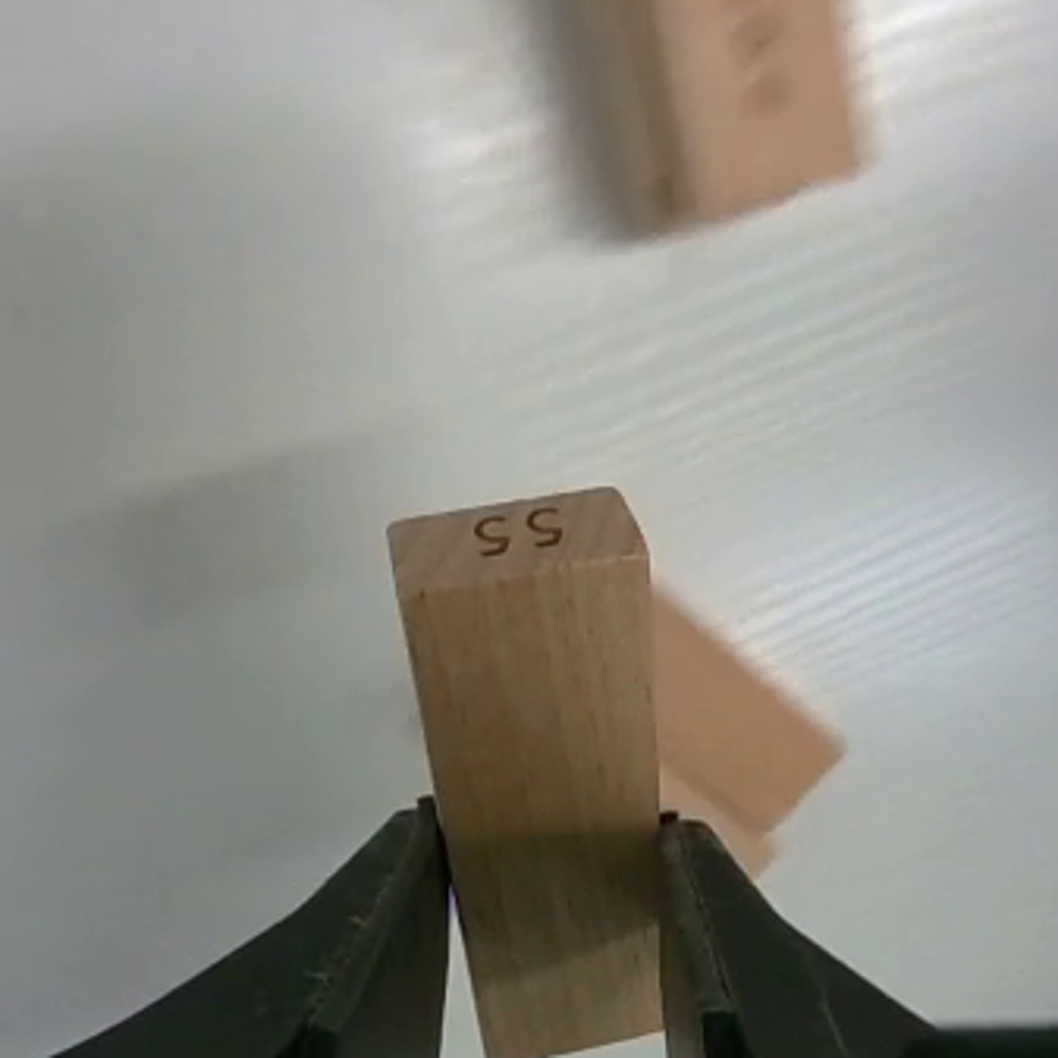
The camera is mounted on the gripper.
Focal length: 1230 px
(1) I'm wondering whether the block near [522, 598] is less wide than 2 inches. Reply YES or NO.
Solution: YES.
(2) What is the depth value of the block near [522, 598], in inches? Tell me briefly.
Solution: Approximately 4.7 inches.
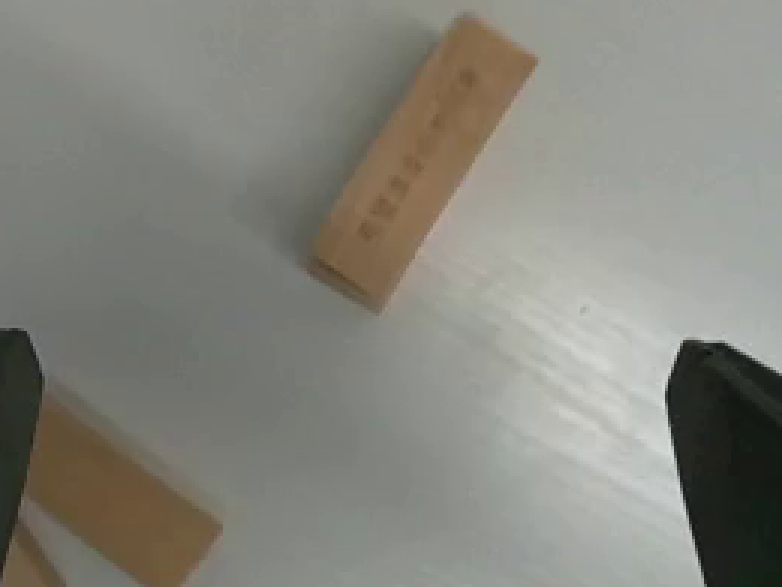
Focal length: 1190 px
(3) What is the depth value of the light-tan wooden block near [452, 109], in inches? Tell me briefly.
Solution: Approximately 12.1 inches.
